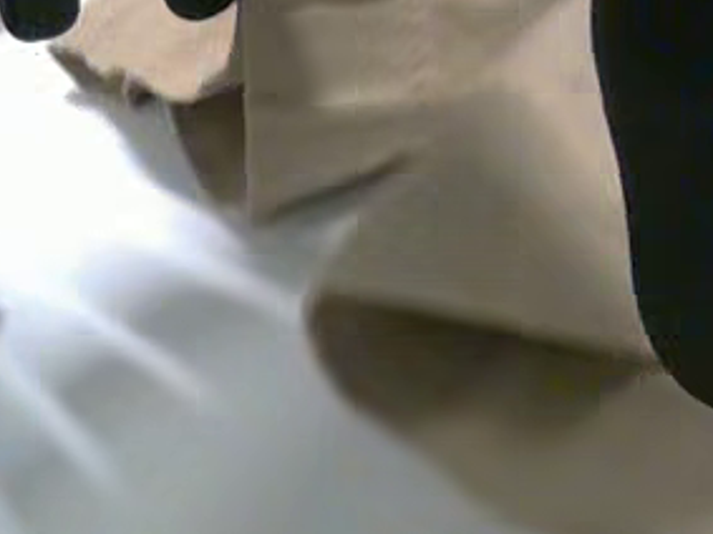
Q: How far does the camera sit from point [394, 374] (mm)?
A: 165 millimeters
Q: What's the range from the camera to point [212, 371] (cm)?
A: 18.7 centimeters
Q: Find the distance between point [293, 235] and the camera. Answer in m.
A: 0.215 meters
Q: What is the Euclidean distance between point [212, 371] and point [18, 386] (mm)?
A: 56 millimeters
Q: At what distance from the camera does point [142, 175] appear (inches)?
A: 10.9 inches
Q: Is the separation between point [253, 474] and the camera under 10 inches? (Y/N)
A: Y
